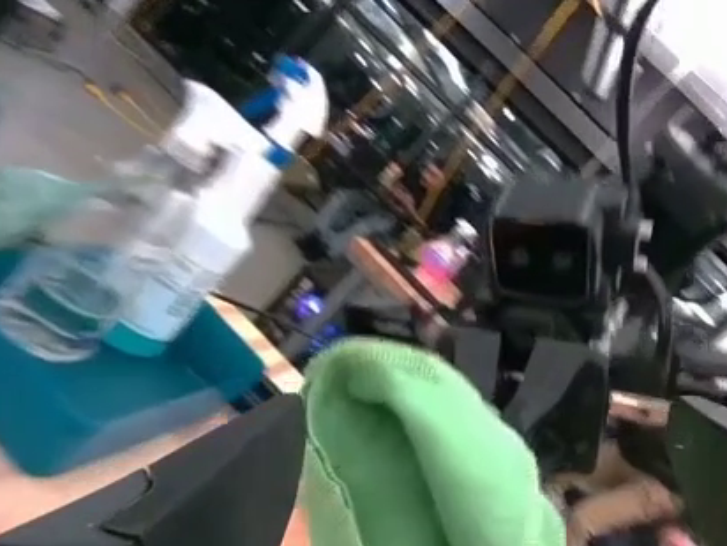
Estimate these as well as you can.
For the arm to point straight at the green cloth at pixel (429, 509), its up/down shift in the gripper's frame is 1.2 inches down.
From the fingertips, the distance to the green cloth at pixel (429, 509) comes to 1.4 inches.
